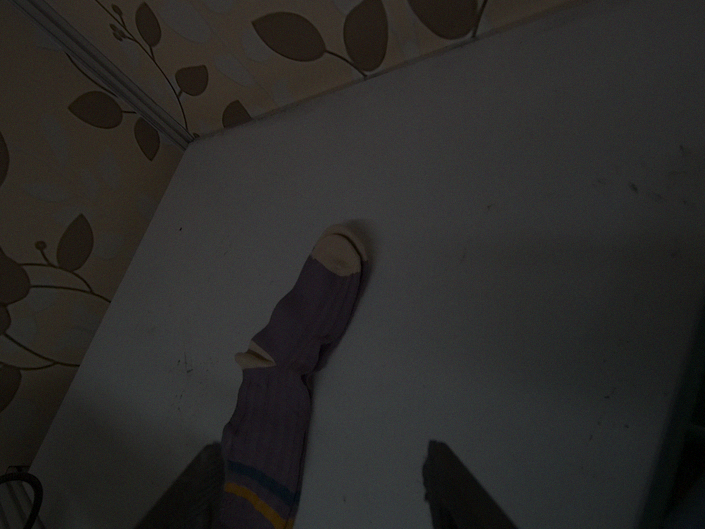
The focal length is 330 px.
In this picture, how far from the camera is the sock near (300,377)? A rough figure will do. 32 centimetres or so.
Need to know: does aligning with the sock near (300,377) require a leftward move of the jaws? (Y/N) Y.
